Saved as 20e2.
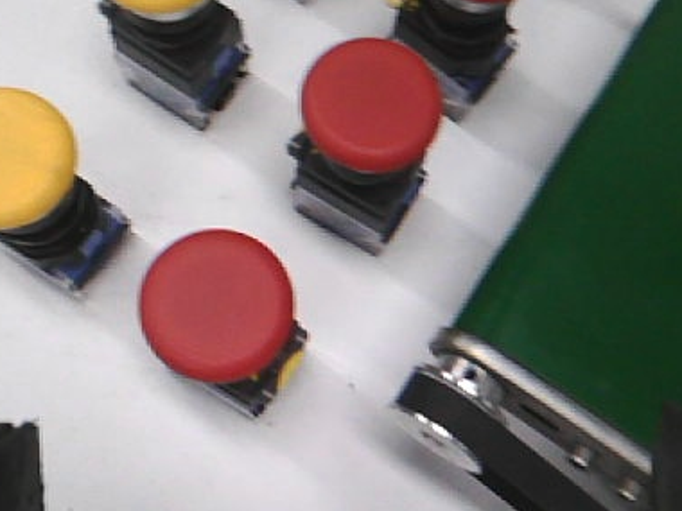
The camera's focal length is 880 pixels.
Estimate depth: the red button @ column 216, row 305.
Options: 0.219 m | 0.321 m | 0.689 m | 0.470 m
0.219 m
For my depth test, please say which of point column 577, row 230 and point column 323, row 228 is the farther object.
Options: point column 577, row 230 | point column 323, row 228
point column 323, row 228
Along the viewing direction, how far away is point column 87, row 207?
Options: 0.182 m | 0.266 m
0.266 m
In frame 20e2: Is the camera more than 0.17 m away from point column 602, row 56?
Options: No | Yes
Yes
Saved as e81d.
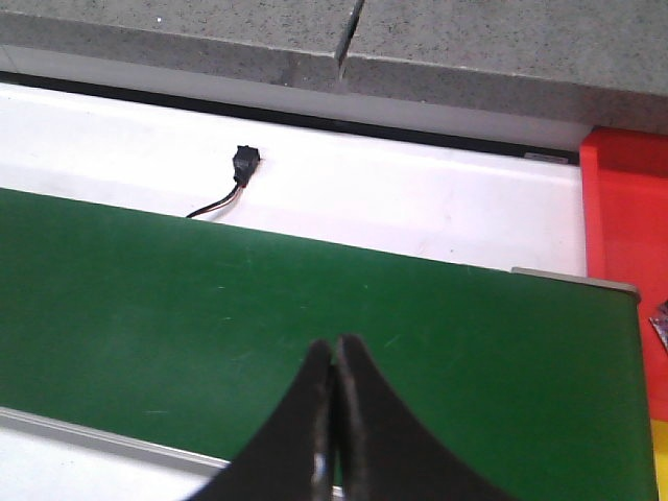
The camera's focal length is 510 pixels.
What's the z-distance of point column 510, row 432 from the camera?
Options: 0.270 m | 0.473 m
0.270 m
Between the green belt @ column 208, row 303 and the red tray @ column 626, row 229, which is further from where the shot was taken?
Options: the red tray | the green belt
the red tray
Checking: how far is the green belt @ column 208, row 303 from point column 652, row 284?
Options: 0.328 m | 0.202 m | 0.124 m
0.328 m
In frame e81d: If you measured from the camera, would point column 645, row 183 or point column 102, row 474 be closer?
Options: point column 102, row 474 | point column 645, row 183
point column 102, row 474
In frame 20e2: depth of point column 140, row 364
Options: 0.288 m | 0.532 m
0.288 m
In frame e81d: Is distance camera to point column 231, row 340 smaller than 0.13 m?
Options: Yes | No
No
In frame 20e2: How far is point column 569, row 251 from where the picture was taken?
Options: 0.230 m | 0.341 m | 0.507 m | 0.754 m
0.230 m
